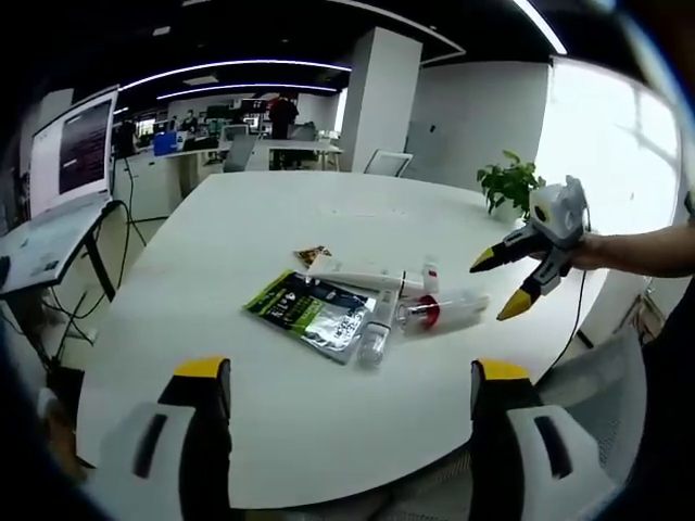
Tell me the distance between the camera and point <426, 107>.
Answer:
300 cm.
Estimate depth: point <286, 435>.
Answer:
16 cm.
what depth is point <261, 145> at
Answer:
213 cm.
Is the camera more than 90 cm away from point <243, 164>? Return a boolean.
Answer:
True
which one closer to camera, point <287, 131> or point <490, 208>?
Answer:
Point <490, 208>.
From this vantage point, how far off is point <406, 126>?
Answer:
271 cm.
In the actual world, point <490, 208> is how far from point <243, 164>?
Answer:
189 cm.
